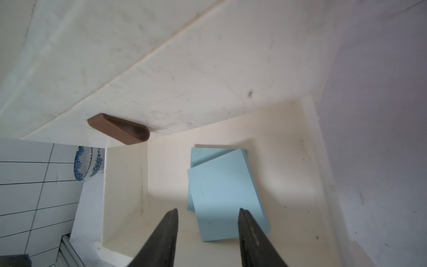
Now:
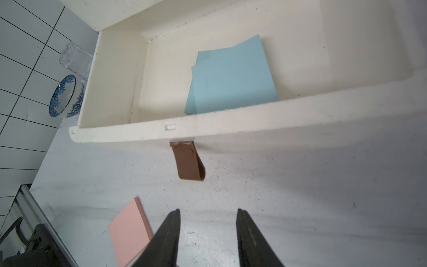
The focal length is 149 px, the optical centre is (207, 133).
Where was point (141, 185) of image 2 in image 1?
hidden
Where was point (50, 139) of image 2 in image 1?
[79, 191]
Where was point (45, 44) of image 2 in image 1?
hidden
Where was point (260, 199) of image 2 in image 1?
out of view
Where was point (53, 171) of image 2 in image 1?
[86, 224]
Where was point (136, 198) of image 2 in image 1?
hidden
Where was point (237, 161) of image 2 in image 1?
hidden
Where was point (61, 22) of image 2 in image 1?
hidden
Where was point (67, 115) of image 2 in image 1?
[89, 176]
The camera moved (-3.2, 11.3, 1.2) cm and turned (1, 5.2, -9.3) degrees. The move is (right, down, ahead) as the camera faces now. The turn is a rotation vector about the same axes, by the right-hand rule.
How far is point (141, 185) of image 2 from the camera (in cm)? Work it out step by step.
Match in image 1: hidden, so can't triangulate
Depth ≈ 28.6 cm
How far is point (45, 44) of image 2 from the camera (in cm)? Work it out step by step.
Match in image 1: hidden, so can't triangulate
Depth ≈ 46.4 cm
